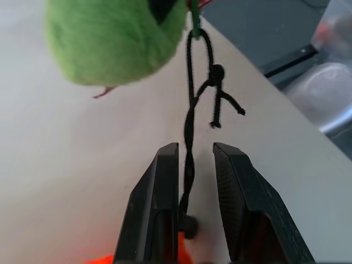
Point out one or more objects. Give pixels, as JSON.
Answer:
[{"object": "dark cord", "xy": [189, 132]}]

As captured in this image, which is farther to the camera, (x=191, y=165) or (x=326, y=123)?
(x=326, y=123)

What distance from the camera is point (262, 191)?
0.215 ft

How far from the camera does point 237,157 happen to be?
77mm

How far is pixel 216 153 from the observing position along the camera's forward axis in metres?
0.093

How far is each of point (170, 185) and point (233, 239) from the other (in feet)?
0.088

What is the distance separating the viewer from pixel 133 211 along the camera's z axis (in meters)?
0.063

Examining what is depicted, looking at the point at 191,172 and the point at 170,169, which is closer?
the point at 170,169

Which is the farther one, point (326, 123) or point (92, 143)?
point (326, 123)

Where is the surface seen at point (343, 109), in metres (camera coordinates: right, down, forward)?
(0.224, -0.032, 0.281)

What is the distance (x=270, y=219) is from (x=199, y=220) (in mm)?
40

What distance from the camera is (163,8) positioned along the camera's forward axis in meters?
0.064

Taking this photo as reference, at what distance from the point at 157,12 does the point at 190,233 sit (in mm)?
84

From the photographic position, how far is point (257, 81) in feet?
0.424

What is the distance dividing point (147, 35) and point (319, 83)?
32.4cm

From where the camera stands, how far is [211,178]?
9.9cm

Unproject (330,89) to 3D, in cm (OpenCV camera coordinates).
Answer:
(21.6, -6.0, 29.4)

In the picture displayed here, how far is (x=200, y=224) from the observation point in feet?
0.305
